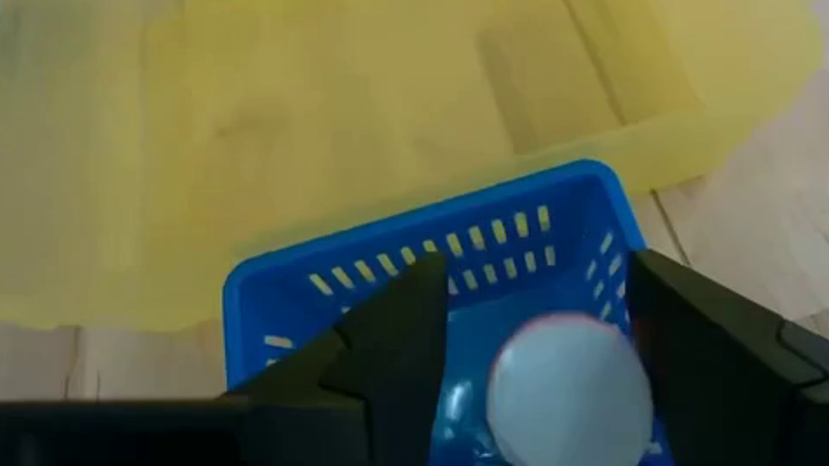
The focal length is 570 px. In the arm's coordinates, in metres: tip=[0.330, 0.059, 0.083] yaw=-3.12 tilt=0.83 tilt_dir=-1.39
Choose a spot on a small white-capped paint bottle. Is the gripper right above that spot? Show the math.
Small white-capped paint bottle: pixel (571, 397)
Spot straight below the gripper: (575, 358)
Error right in the image ≈ 0.003 m
Error up in the image ≈ -0.022 m
Image right, in the arm's axes = (cos(yaw), sin(yaw)) = (cos(-3.12), sin(-3.12)) = (-1.000, -0.022)
Image up, in the arm's axes = (-sin(yaw), cos(yaw)) = (0.022, -1.000)
Move = error right * image right + error up * image up = 0.003 * (-1.000, -0.022) + (-0.022) * (0.022, -1.000) = (-0.003, 0.022) m
Target = tip + move = (0.330, 0.059) + (-0.003, 0.022) = (0.327, 0.081) m
Distance to move = sqrt((-0.003)^2 + 0.022^2) = 0.022 m
Lined up (within 0.02 m)? 0.022 >= 0.02, so no
